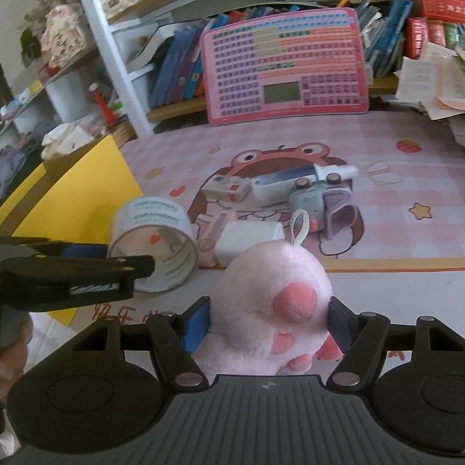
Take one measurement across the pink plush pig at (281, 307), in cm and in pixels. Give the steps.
Real size ≈ 5.6 cm
Endpoints: (210, 314), (328, 303)
Size in the image = √((328 - 210)² + (314 - 303)²) = 119 px
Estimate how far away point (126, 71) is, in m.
0.476
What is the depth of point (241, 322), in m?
0.115
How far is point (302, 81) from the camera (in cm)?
42.3
